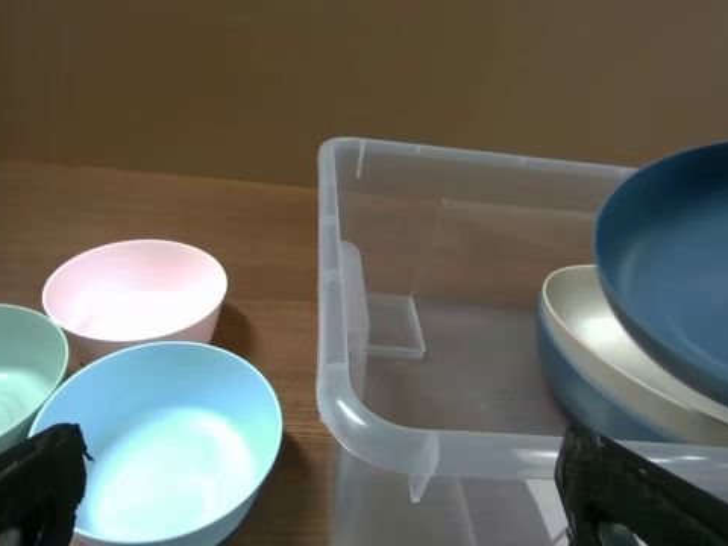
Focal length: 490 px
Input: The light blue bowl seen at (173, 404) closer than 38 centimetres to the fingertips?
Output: yes
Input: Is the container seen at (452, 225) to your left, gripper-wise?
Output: no
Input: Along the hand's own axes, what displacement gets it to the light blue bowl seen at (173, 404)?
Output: left 9.1 centimetres, down 13.0 centimetres, forward 16.2 centimetres
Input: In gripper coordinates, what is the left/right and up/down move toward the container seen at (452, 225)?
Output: right 10.2 centimetres, down 6.5 centimetres
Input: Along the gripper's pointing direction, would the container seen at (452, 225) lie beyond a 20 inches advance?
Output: no
